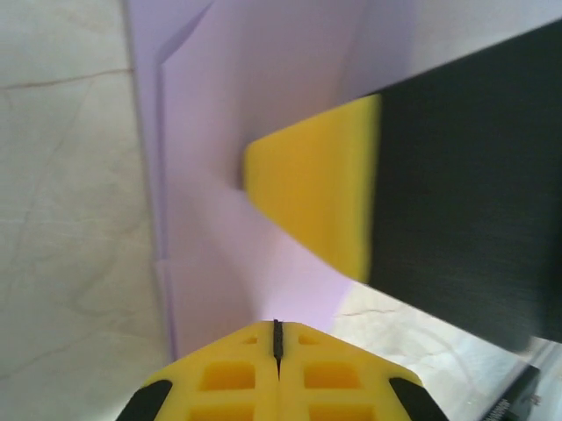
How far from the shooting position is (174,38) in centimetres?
7.3

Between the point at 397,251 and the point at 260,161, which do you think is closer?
the point at 397,251

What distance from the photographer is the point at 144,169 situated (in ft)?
0.249

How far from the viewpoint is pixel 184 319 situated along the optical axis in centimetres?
9.1

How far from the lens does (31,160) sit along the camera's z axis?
63 mm

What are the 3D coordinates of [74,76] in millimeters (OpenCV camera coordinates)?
(-38, -25, 64)

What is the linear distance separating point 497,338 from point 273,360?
1.66 inches

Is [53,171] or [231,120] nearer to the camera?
[53,171]

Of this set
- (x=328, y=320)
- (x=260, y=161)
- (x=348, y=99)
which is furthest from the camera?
(x=328, y=320)

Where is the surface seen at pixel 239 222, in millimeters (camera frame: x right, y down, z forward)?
(-10, 3, 94)

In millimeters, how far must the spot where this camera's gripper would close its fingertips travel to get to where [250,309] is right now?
15

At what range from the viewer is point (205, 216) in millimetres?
88

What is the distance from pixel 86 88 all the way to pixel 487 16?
16.3 cm

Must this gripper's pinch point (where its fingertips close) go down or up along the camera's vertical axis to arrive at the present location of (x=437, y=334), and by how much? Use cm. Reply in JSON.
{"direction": "down", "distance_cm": 3.5}

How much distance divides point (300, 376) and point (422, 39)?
121 millimetres

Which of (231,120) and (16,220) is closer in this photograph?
(16,220)

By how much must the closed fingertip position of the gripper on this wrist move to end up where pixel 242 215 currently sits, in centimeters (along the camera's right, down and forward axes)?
(-1.0, -3.4, 0.2)

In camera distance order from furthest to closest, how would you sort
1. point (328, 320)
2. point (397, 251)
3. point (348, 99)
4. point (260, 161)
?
point (328, 320)
point (348, 99)
point (260, 161)
point (397, 251)

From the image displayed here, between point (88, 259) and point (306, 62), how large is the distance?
7.4cm

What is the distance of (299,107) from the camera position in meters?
0.097

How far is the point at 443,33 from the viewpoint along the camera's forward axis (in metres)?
0.131

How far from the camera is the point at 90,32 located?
0.209 feet

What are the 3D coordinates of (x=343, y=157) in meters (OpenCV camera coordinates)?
(0.012, -0.010, 0.062)

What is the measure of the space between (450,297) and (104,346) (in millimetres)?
75

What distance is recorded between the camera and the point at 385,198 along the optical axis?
6.0 centimetres

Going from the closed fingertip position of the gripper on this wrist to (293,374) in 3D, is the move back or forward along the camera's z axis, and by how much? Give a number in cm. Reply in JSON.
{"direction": "back", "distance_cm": 2.8}

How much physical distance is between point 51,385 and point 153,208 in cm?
4.4
